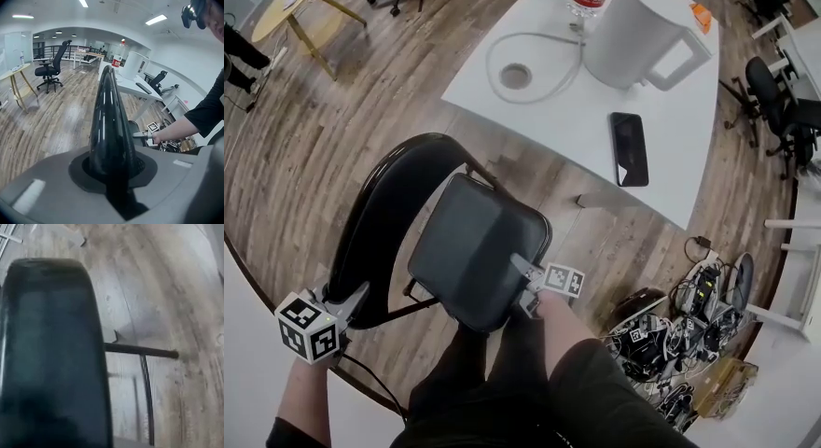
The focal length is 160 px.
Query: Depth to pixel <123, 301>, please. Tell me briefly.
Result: 72.3 centimetres, roughly.
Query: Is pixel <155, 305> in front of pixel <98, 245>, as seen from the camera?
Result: yes
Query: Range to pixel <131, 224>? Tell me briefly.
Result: It's about 77.0 centimetres away.
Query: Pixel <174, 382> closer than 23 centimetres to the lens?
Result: no
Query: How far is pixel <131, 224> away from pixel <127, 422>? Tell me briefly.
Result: That's roughly 88.9 centimetres.
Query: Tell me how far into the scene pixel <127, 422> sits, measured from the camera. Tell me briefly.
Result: Depth: 57.1 centimetres.
